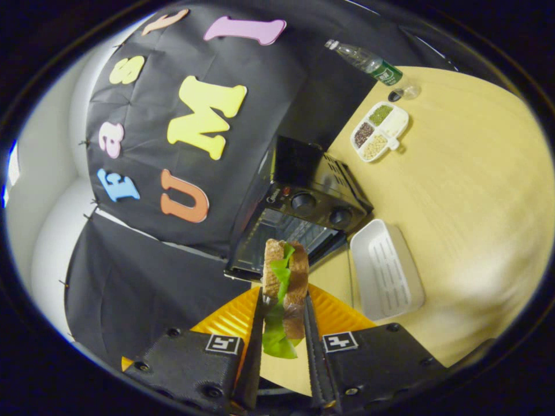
the empty white tray located at [385, 268] depth from viewpoint ... 219 mm.
the oven located at [302, 214] depth from viewpoint ... 279 mm.
point [395, 263] depth from viewpoint ... 208 mm.
point [411, 267] depth from viewpoint ... 178 mm.
point [165, 282] depth from viewpoint ... 909 mm.
point [128, 257] depth from viewpoint ... 850 mm.
